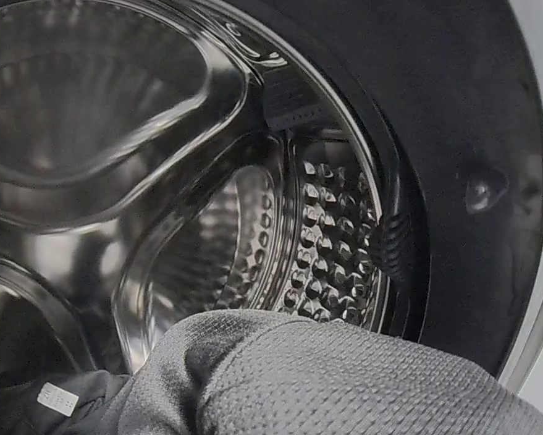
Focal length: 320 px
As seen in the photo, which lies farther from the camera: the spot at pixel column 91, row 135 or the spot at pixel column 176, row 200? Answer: The spot at pixel column 176, row 200
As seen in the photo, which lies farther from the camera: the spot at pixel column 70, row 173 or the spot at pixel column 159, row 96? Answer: The spot at pixel column 159, row 96
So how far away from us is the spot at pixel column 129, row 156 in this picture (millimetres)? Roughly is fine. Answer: 275 mm
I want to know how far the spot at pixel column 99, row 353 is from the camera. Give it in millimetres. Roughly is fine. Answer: 277 mm
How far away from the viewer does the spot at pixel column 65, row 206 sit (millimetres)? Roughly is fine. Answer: 244 mm
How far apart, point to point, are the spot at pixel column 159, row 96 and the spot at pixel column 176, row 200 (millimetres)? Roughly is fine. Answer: 103 mm
